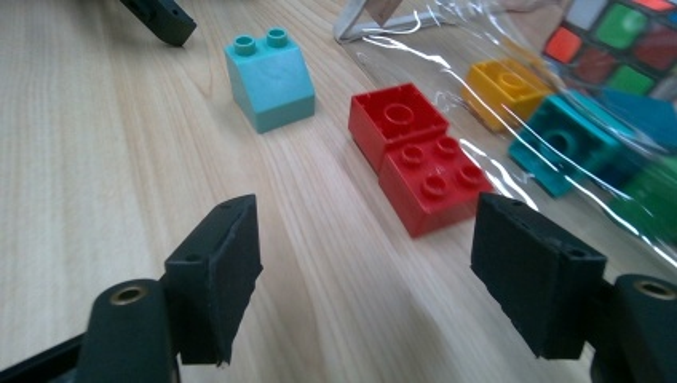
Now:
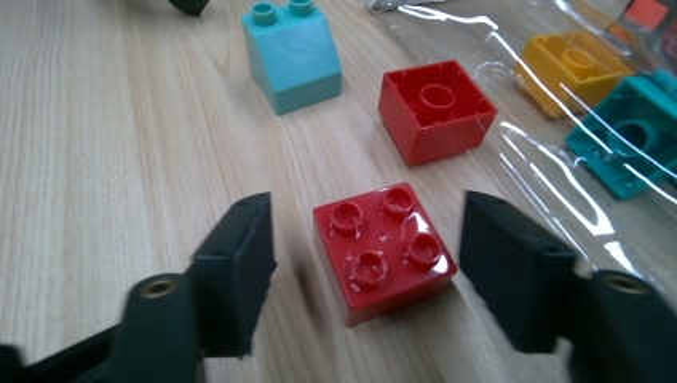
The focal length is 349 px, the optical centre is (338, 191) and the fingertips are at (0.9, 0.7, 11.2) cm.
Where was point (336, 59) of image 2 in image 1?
[309, 84]
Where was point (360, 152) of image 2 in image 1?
[334, 164]
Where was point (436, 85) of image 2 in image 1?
[397, 104]
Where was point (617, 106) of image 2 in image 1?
[543, 120]
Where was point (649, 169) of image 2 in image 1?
[573, 171]
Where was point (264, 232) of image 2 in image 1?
[246, 235]
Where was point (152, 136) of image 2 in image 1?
[144, 155]
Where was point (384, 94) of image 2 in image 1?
[352, 114]
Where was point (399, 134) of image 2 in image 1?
[368, 148]
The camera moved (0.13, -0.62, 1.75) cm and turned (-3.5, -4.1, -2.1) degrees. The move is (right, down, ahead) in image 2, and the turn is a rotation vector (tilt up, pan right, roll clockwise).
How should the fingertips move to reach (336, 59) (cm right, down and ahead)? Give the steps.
Same point in image 1: (309, 84)
Lens distortion: small
Without the rotation = (309, 84) rotated by (3.5, 4.1, 2.1) degrees = (338, 60)
Parallax in x = 338 - 336 = 2 px, too small to triangulate
Estimated depth ~ 14.5 cm
Right of the camera = (x - centre x) * depth / focal length = (336 - 338) * 14.5 / 349 = -0.1 cm
Down from the camera = (y - centre y) * depth / focal length = (59 - 191) * 14.5 / 349 = -5.5 cm
Offset = (right, down, depth) - fingertips = (-0.1, -5.5, 14.5) - (0.9, 0.7, 11.2) = (-1.0, -6.2, 3.3) cm
Would the fingertips close on that exact spot? no
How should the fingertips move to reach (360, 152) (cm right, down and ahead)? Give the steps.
Same point in image 1: (334, 164)
Lens distortion: small
Without the rotation = (334, 164) rotated by (3.5, 4.1, 2.1) degrees = (360, 143)
Parallax in y = 143 - 152 = -9 px, too small to triangulate
Estimated depth ~ 13.9 cm
Right of the camera = (x - centre x) * depth / focal length = (360 - 338) * 13.9 / 349 = 0.9 cm
Down from the camera = (y - centre y) * depth / focal length = (152 - 191) * 13.9 / 349 = -1.6 cm
Offset = (right, down, depth) - fingertips = (0.9, -1.6, 13.9) - (0.9, 0.7, 11.2) = (0.0, -2.3, 2.7) cm
Would the fingertips close on that exact spot? no
